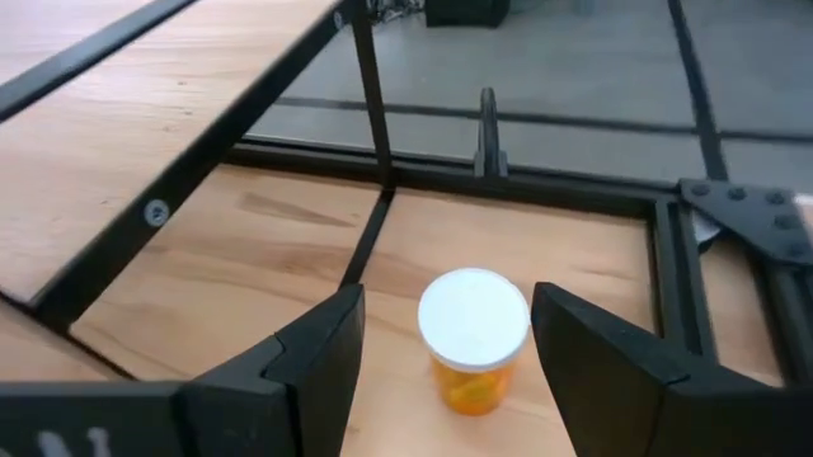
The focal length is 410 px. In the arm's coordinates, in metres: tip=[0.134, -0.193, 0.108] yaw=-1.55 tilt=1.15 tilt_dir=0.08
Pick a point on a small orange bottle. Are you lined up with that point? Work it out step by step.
Small orange bottle: pixel (473, 339)
Going straight down, the gripper lands at: (471, 453)
Offset right in the image ≈ 0.004 m
Offset up in the image ≈ 0.022 m
Image right, in the arm's axes = (cos(yaw), sin(yaw)) = (cos(-1.55), sin(-1.55)) = (0.021, -1.000)
Image up, in the arm's axes = (-sin(yaw), cos(yaw)) = (1.000, 0.021)
Move = offset right × image right + offset up × image up = 0.004 × (0.021, -1.000) + 0.022 × (1.000, 0.021) = (0.022, -0.004) m
New position = tip + move = (0.134, -0.193) + (0.022, -0.004) = (0.156, -0.197) m
Length of the move = √(0.022² + (-0.004)²) = 0.022 m
Lined up (within 0.02 m)? 0.022 ≥ 0.02, so no
